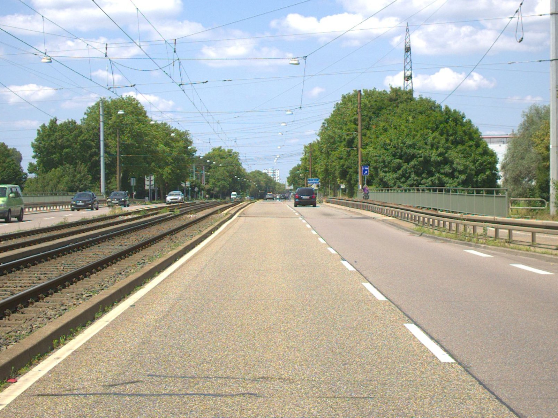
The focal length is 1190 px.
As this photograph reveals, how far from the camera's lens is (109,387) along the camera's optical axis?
351 inches

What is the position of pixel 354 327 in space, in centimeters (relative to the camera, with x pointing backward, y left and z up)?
(-1284, -81, -126)

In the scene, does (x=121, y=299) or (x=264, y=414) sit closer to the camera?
(x=264, y=414)

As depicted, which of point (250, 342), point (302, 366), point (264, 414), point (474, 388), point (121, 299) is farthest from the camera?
point (121, 299)

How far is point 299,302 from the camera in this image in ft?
51.2

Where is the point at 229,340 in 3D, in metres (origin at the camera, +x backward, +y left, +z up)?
(-11.63, 0.49, -1.27)

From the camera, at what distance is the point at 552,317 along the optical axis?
14224 mm

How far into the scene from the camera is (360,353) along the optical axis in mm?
10762

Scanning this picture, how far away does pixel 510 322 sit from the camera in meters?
13.8

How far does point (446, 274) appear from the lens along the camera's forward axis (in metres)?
20.8

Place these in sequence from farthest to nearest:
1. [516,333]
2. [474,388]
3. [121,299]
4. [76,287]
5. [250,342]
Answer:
[76,287] → [121,299] → [516,333] → [250,342] → [474,388]

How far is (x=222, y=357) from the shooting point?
1045 centimetres

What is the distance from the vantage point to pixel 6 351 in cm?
1023

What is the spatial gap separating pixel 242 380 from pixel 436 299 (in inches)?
299

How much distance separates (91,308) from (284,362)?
362 centimetres

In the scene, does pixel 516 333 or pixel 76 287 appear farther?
pixel 76 287

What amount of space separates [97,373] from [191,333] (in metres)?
2.67

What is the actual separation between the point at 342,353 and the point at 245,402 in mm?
2643

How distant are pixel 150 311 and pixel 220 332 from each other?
6.95ft

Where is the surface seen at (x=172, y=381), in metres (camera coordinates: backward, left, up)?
(-9.11, 0.82, -1.31)

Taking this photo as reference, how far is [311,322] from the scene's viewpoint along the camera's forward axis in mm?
13181

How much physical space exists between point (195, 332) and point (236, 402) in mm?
3943

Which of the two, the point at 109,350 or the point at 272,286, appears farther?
the point at 272,286
